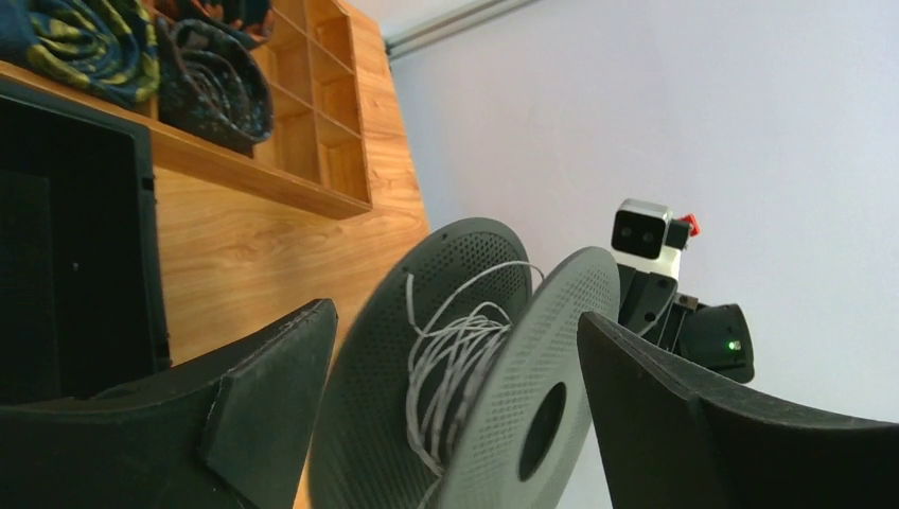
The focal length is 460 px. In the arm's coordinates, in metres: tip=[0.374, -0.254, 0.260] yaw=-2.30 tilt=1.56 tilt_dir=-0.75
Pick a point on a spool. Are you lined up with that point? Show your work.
Spool: pixel (510, 466)
Going straight down, the gripper lands at: (28, 419)
Error right in the picture ≈ 0.086 m
Error up in the picture ≈ -0.025 m
Picture right, in the arm's axes = (cos(yaw), sin(yaw)) = (cos(-2.30), sin(-2.30)) = (-0.666, -0.746)
Picture up, in the arm's axes = (-sin(yaw), cos(yaw)) = (0.746, -0.666)
Move = error right * picture right + error up * picture up = 0.086 * (-0.666, -0.746) + (-0.025) * (0.746, -0.666) = (-0.076, -0.048) m
Target = tip + move = (0.374, -0.254) + (-0.076, -0.048) = (0.298, -0.302) m
Distance to move = sqrt((-0.076)^2 + (-0.048)^2) = 0.090 m
Lined up (within 0.02 m)? 0.090 >= 0.02, so no
